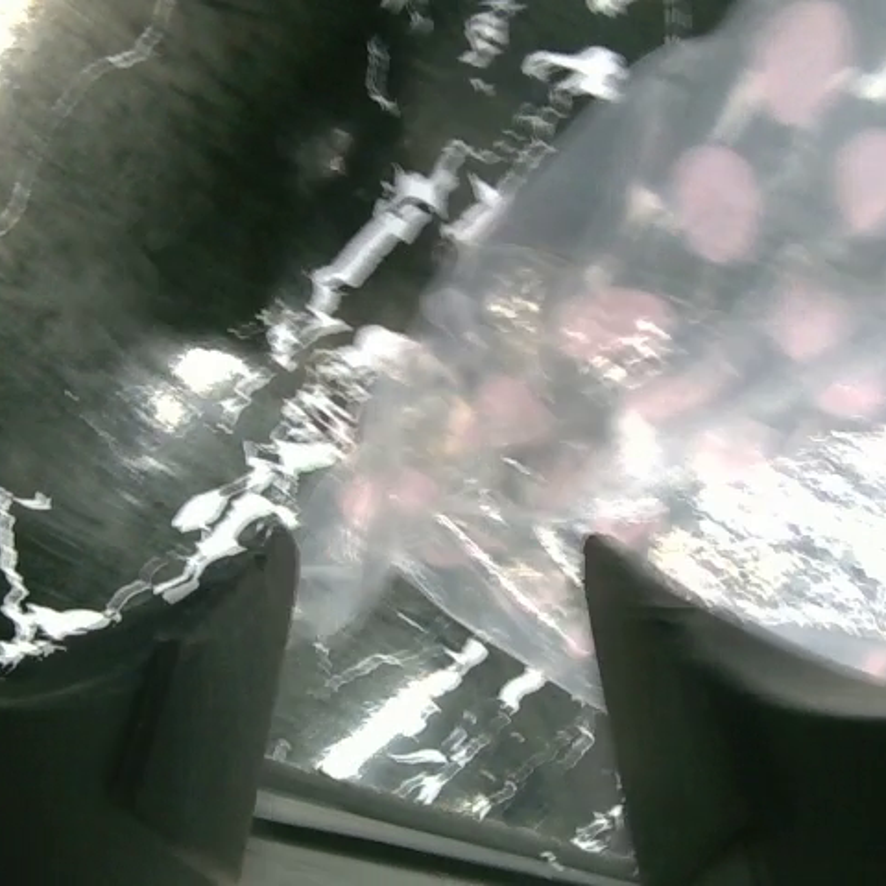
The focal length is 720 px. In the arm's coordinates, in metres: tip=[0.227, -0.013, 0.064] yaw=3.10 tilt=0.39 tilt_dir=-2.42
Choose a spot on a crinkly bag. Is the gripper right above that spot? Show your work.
Crinkly bag: pixel (744, 370)
Spot straight below the gripper: (386, 410)
Error right in the picture ≈ 0.110 m
Error up in the picture ≈ -0.001 m
Picture right, in the arm's axes = (cos(yaw), sin(yaw)) = (cos(3.10), sin(3.10)) = (-0.999, 0.042)
Picture up, in the arm's axes = (-sin(yaw), cos(yaw)) = (-0.042, -0.999)
Move = error right × picture right + error up × picture up = 0.110 × (-0.999, 0.042) + (-0.001) × (-0.042, -0.999) = (-0.110, 0.006) m
Target = tip + move = (0.227, -0.013) + (-0.110, 0.006) = (0.117, -0.007) m
Length of the move = √((-0.110)² + 0.006²) = 0.110 m
Lined up (within 0.02 m)? 0.110 ≥ 0.02, so no
